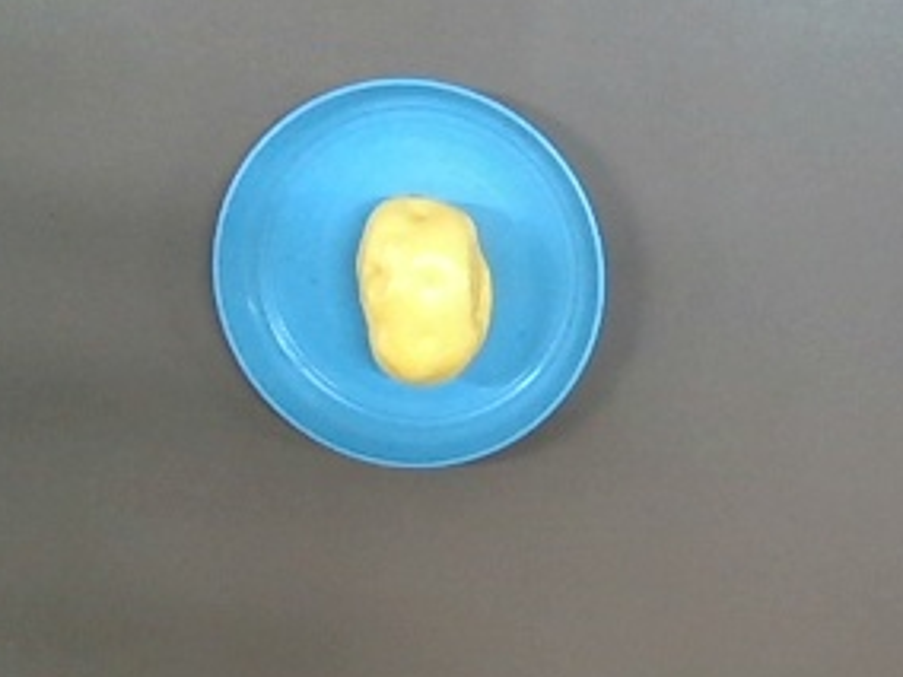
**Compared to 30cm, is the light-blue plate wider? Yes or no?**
no

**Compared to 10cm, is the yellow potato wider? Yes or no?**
no

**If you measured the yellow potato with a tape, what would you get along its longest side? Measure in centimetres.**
about 9.0cm

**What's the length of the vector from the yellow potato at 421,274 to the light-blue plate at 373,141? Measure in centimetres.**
about 8.4cm

